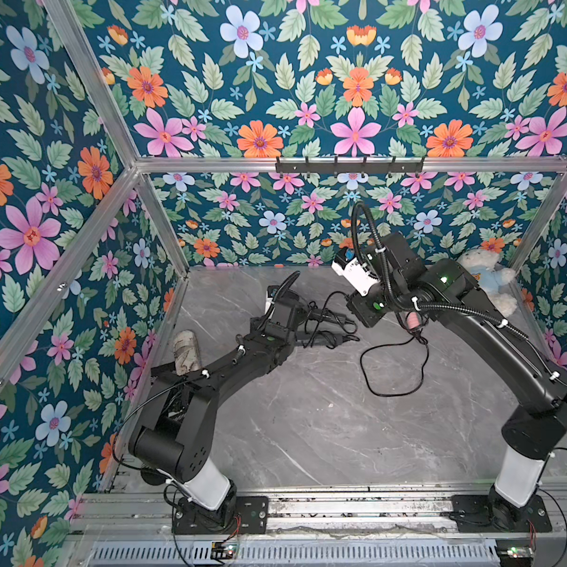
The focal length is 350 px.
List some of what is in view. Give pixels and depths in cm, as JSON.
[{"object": "black hook rail", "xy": [307, 167], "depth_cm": 93.4}]
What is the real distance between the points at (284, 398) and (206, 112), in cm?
75.3
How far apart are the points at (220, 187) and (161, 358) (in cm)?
53.6
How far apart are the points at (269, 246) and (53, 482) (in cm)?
82.1
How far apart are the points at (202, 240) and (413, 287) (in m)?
0.890
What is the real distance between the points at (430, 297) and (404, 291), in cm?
5.1
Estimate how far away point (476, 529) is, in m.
0.731
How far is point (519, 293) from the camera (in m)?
1.215
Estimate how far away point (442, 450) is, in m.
0.841
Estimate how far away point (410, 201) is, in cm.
106.4
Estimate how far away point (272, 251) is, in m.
1.214
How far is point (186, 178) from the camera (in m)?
0.989
